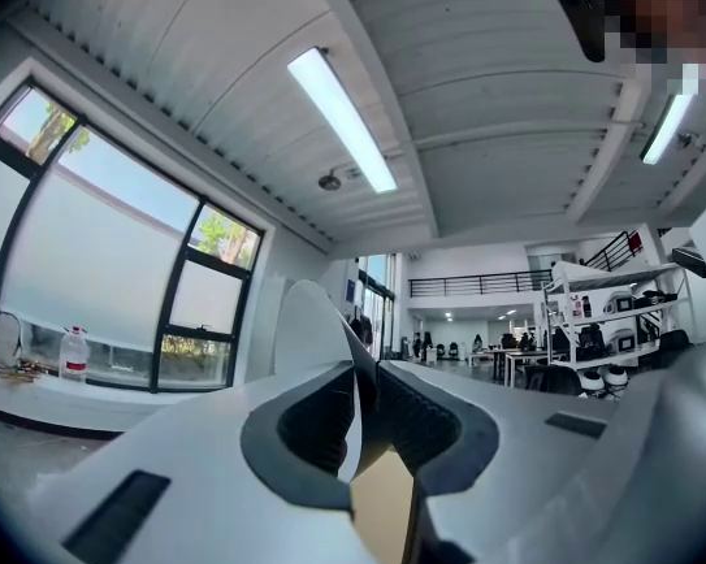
[request] Let me know whether the point at (x=424, y=225) is farther from the camera than 1.7 meters. Return a boolean.
[reply] True
[request] Would you say the point at (x=321, y=238) or the point at (x=437, y=242) is farther from the camera?
[reply] The point at (x=321, y=238)
[request] what depth is the point at (x=243, y=298) at
A rough figure will do.
[reply] 2.3 meters
[request] So how far away from us is the point at (x=485, y=233) in this picture? A rough figure will do.
[reply] 2.2 meters
[request] From where the camera stands, is the point at (x=415, y=228) or the point at (x=519, y=161) closer?
[reply] The point at (x=519, y=161)
